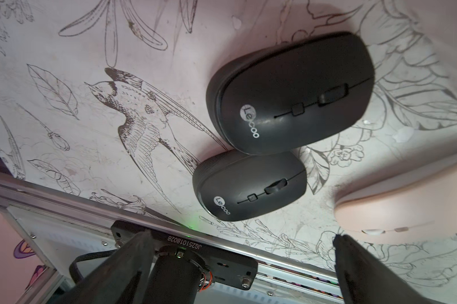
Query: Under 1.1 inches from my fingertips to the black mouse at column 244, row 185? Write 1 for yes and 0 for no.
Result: 0
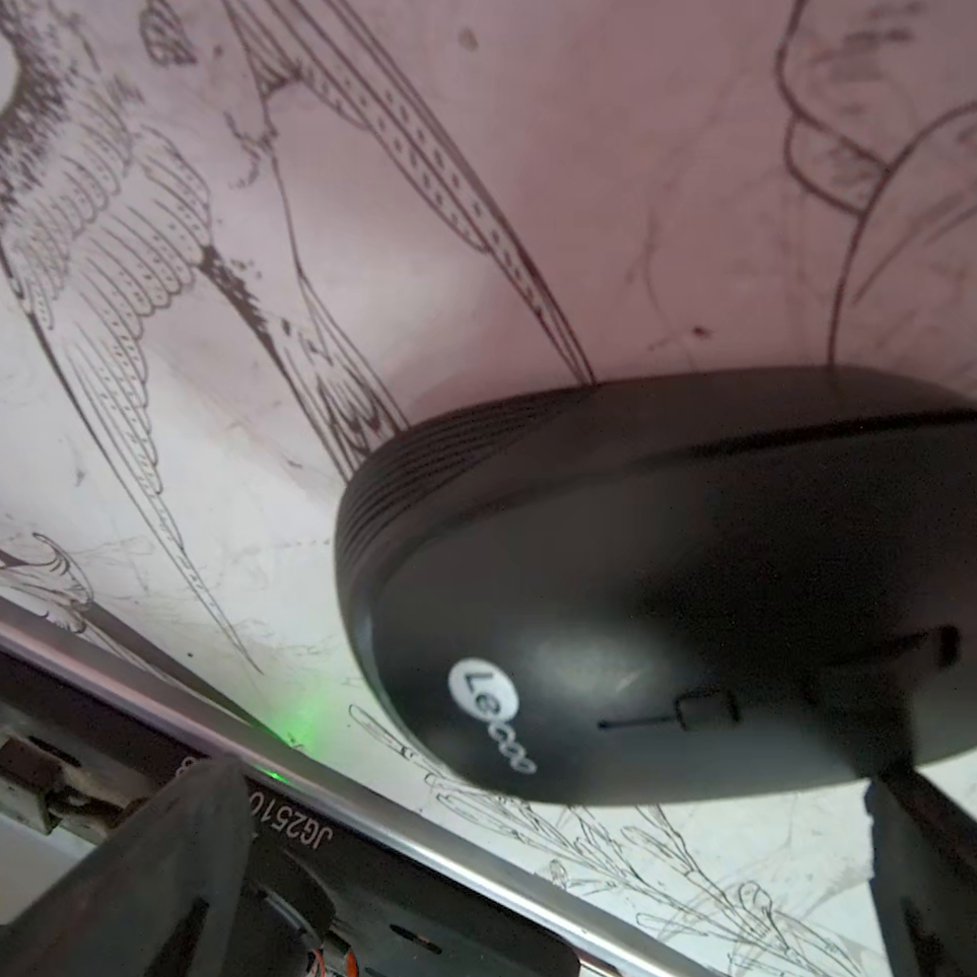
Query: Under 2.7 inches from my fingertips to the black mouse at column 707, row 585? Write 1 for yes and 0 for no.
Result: 1
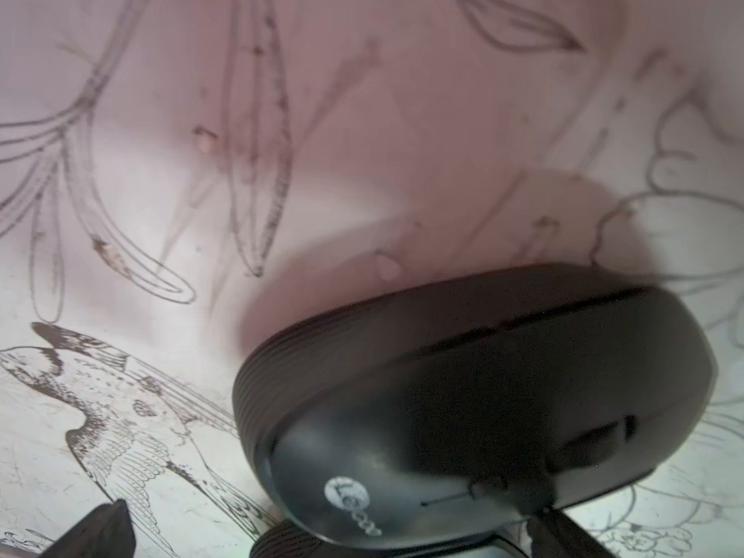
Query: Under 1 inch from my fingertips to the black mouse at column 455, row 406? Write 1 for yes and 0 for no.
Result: 0
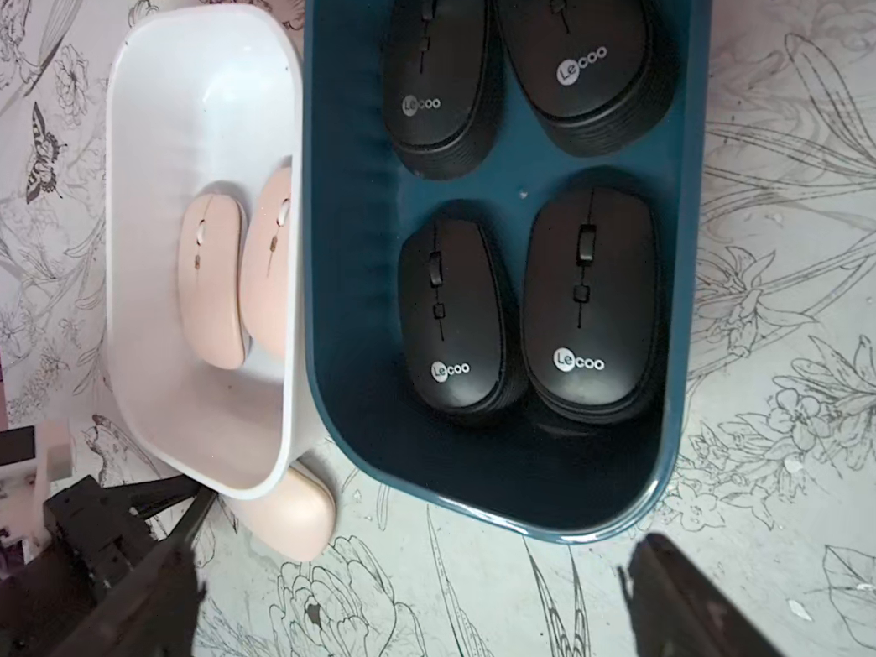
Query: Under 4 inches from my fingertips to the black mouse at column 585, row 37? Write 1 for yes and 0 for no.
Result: 0
